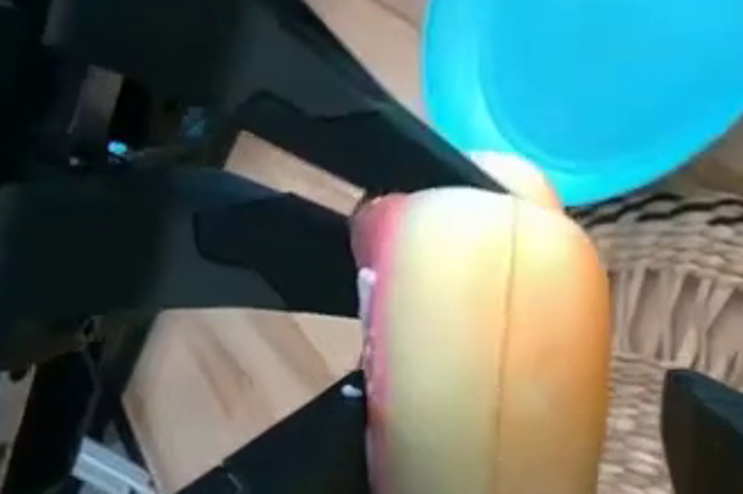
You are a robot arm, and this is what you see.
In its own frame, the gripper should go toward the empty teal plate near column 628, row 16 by 5.7 cm right and 5.2 cm up.
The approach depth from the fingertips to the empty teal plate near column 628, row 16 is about 23.5 cm.
